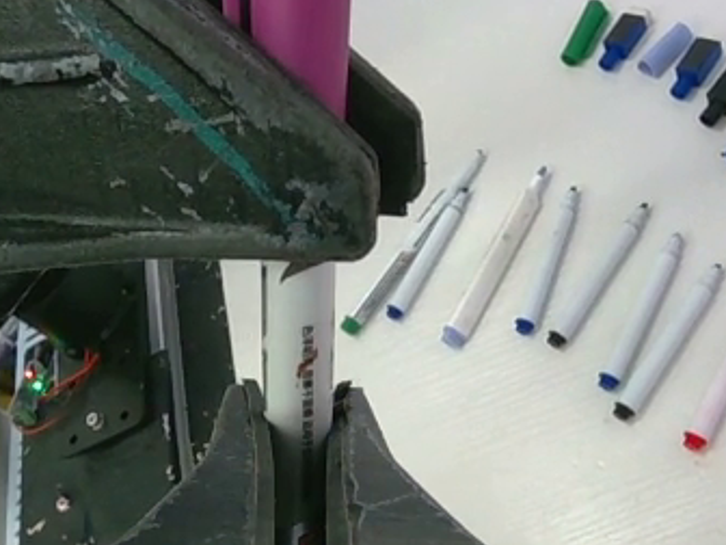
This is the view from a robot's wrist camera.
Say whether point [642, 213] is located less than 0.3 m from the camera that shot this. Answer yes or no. no
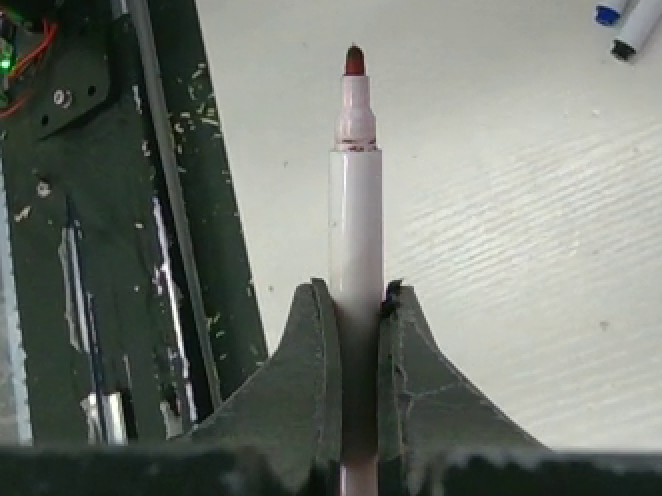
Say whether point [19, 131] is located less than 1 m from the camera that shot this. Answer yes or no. yes
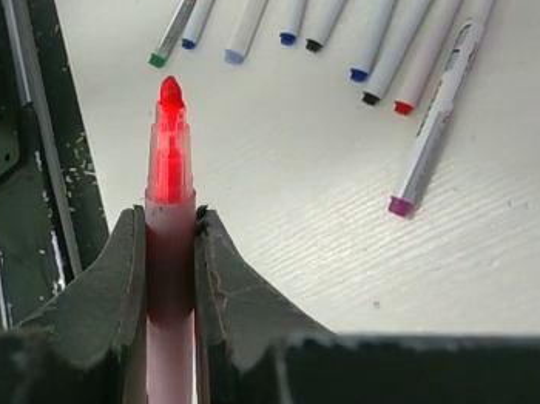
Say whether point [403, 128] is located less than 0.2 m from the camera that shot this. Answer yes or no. no
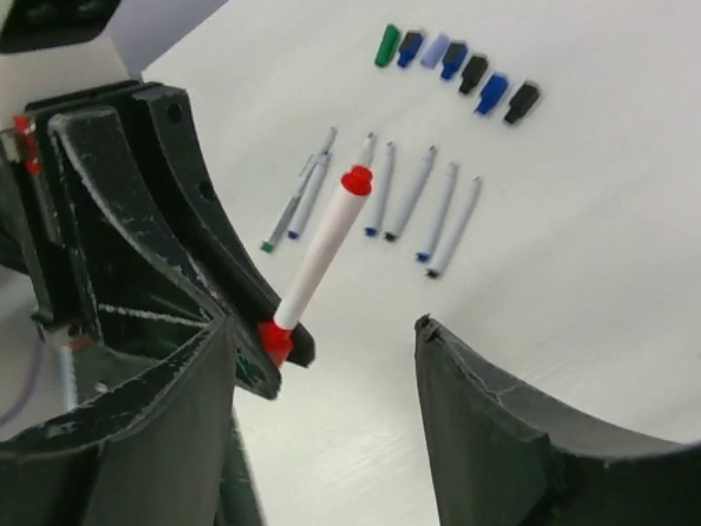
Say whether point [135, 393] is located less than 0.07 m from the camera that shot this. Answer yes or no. no
